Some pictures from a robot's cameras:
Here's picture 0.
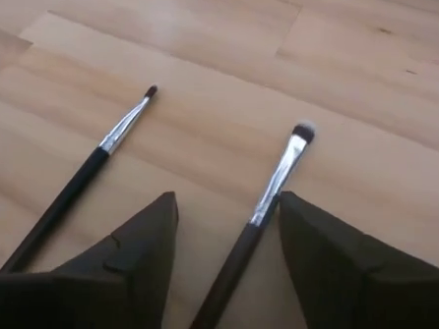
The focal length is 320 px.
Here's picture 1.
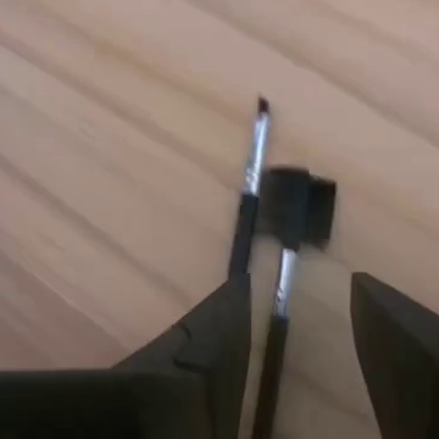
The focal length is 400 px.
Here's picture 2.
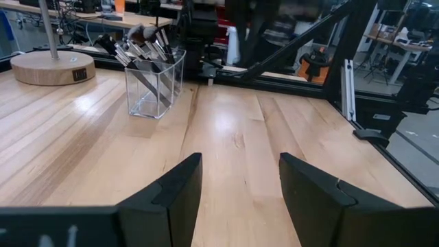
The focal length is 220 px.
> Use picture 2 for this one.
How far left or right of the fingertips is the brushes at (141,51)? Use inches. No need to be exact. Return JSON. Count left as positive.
{"left_in": 6}
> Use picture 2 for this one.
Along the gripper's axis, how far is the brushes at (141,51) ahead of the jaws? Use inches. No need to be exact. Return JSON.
{"answer_in": 12}
